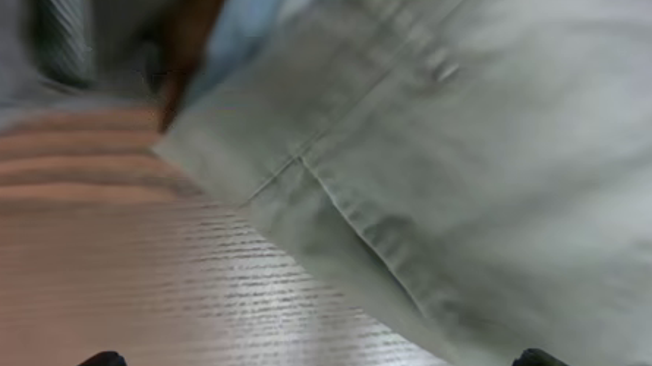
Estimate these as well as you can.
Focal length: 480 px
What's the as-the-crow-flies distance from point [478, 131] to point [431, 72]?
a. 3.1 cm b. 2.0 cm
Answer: a
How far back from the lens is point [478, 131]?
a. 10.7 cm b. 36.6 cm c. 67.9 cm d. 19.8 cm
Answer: d
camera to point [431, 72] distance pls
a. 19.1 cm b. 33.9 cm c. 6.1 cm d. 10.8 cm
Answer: a
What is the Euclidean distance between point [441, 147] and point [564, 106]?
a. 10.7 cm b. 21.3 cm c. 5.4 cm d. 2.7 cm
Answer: c
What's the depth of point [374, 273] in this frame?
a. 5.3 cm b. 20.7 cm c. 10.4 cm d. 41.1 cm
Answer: b
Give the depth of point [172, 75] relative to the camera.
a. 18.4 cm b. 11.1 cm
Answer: a
